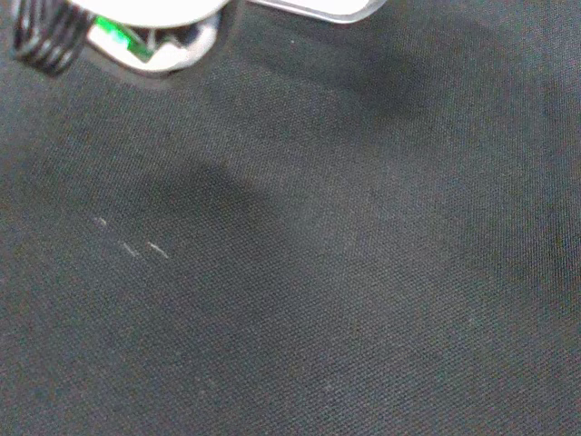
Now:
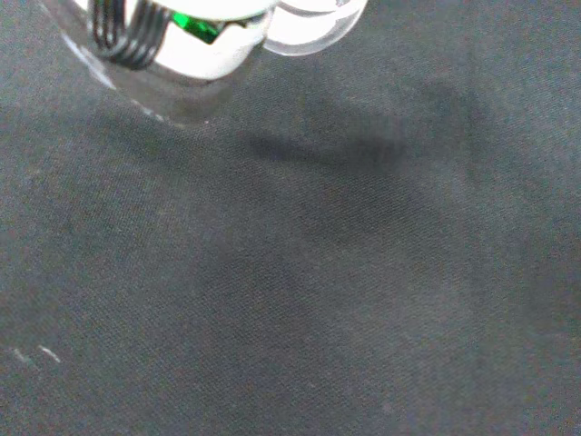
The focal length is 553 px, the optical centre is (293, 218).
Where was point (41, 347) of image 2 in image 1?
[149, 243]
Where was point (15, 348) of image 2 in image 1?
[124, 242]
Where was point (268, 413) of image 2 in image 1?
[361, 316]
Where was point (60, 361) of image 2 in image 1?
[165, 256]
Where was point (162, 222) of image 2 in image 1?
[254, 134]
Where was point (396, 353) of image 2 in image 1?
[479, 271]
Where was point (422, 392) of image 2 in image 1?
[503, 307]
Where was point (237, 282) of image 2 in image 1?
[328, 195]
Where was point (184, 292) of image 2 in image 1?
[279, 201]
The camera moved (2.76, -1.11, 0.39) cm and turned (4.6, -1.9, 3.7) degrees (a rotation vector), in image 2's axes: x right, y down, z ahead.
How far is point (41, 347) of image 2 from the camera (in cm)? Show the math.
Match in image 1: (149, 243)
Lens distortion: small
With the camera's turn undone = (149, 243) rotated by (-4.6, 1.9, -3.7) degrees = (171, 296)
Shift in x = 171 - 41 = 130 px
Pixels from centre = 171 - 293 = -122 px
Depth = (focal length * move right - pixels from centre * move ahead) / shift = (553 * 2.76 - (-122) * 0.39) / 130 = (1526.28 - (-47.58)) / 130 = 1573.86 / 130 = 12.1 cm
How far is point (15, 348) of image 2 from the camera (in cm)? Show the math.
Match in image 1: (124, 242)
Lens distortion: small
With the camera's turn undone = (124, 242) rotated by (-4.6, 1.9, -3.7) degrees = (146, 297)
Shift in x = 146 - 15 = 131 px
Pixels from centre = 146 - 293 = -147 px
Depth = (focal length * move right - pixels from centre * move ahead) / shift = (553 * 2.76 - (-147) * 0.39) / 131 = (1526.28 - (-57.33)) / 131 = 1583.61 / 131 = 12.1 cm
